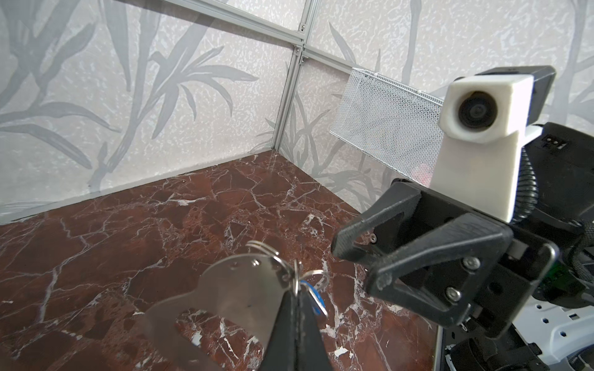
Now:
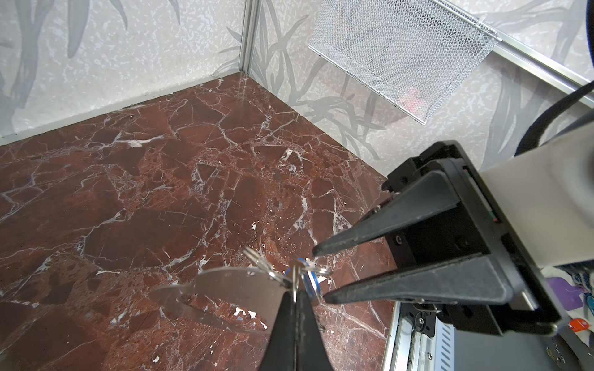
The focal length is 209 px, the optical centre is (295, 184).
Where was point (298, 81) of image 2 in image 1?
[320, 157]
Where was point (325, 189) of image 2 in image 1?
hidden
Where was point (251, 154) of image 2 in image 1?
[277, 217]
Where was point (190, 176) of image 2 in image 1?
[223, 233]
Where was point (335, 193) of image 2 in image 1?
hidden
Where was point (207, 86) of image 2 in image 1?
[244, 160]
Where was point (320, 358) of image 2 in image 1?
on the gripper
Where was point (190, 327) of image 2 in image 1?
out of view
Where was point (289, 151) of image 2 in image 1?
[311, 216]
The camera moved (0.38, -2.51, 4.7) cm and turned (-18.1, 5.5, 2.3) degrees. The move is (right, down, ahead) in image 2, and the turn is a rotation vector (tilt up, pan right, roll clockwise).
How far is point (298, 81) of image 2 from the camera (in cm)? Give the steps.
In image 1: (320, 157)
Lens distortion: small, but non-square pixels can throw off triangulation
Depth ≈ 71.2 cm
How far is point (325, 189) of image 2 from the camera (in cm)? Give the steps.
In image 1: hidden, so can't triangulate
Depth ≈ 53.8 cm
